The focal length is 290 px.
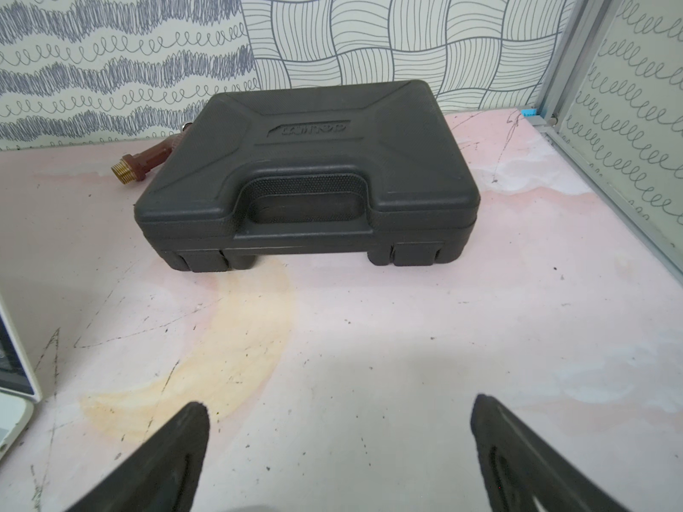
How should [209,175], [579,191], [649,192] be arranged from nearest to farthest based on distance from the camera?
[209,175]
[579,191]
[649,192]

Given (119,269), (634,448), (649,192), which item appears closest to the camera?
(634,448)

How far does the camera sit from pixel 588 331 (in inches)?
7.31

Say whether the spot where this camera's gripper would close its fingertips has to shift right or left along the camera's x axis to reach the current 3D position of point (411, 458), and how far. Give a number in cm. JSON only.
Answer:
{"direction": "right", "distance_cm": 3.6}

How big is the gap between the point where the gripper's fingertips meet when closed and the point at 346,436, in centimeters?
7.4

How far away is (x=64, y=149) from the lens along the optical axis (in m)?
0.368

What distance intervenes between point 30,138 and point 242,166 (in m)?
0.447

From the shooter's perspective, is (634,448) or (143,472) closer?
(143,472)

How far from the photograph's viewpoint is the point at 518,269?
0.218m

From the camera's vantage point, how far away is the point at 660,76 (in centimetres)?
28.3

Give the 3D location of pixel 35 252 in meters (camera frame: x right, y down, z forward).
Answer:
(-0.279, -0.003, 0.256)

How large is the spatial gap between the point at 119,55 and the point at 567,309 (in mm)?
521

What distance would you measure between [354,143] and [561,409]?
0.663ft

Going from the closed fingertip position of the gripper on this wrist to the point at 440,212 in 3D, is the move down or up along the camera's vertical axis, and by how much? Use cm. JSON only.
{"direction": "up", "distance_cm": 7.5}

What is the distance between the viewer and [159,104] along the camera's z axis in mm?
382

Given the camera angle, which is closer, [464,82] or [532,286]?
[532,286]

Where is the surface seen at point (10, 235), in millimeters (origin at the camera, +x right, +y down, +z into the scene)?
(-323, -19, 273)

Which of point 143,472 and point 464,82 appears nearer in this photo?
point 143,472

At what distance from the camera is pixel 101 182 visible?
12.59 inches

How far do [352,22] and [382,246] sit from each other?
28.6cm

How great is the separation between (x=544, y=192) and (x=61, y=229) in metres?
0.464

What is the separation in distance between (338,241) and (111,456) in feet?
0.562

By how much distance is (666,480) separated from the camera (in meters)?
0.139

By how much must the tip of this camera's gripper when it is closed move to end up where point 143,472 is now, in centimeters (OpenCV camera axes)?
(-4.4, -0.3, -3.0)

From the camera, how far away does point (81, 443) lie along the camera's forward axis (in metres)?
0.160

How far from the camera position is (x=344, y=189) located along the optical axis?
0.212 meters

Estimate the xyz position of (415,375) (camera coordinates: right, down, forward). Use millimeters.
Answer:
(44, 67, 175)
